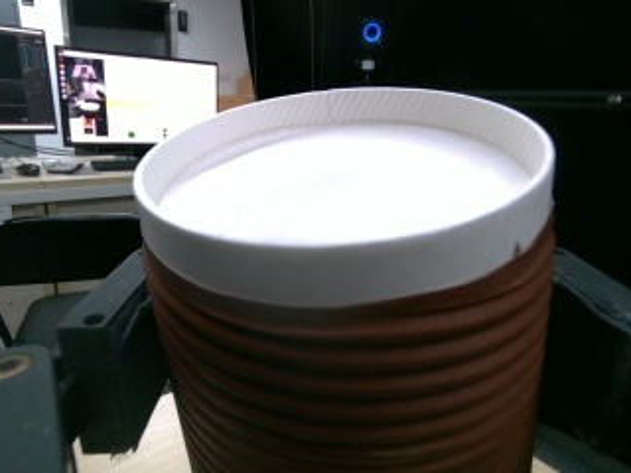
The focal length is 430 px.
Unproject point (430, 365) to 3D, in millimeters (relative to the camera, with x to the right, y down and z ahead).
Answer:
(15, 17, 57)

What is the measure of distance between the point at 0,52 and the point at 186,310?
1864mm

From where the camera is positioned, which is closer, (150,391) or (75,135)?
(150,391)

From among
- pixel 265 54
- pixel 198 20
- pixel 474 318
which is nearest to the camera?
pixel 474 318

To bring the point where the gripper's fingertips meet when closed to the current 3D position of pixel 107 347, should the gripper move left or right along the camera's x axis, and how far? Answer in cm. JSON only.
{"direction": "left", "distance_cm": 3.9}

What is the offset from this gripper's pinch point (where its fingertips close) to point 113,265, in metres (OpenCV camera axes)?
(-0.460, 0.056, 0.830)

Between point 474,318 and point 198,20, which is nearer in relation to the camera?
point 474,318

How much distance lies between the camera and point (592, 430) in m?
0.074

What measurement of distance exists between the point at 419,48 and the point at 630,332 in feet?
4.348

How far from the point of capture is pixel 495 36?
3.481ft

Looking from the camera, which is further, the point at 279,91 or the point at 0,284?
the point at 279,91

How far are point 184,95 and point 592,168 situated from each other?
4.792ft

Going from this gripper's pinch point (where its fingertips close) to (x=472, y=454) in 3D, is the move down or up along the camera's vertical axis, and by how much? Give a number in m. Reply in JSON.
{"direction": "down", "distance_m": 0.025}

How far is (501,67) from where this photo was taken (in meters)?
1.063

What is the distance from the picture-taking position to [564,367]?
0.079m

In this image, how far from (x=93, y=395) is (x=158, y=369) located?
1.4 cm

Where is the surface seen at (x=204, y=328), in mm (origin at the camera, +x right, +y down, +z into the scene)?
(-16, 13, 61)

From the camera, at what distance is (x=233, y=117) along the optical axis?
10.4 cm

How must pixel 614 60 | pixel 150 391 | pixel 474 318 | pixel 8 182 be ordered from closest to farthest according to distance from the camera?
1. pixel 474 318
2. pixel 150 391
3. pixel 614 60
4. pixel 8 182

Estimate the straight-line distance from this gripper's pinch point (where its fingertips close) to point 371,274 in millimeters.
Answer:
61

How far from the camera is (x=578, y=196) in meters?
0.967

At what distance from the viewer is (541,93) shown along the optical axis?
3.261 feet

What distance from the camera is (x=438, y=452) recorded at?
6.2 centimetres

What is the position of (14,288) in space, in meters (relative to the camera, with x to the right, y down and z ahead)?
(-0.918, 0.159, 1.271)

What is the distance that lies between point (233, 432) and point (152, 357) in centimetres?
2.3

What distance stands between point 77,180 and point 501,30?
130.7 cm

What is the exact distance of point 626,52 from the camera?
862 mm
